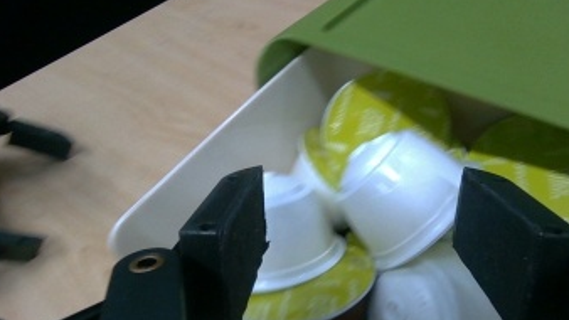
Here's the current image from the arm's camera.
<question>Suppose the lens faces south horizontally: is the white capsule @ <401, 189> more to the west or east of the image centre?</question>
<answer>west</answer>
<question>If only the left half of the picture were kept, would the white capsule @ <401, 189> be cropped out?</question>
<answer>yes</answer>
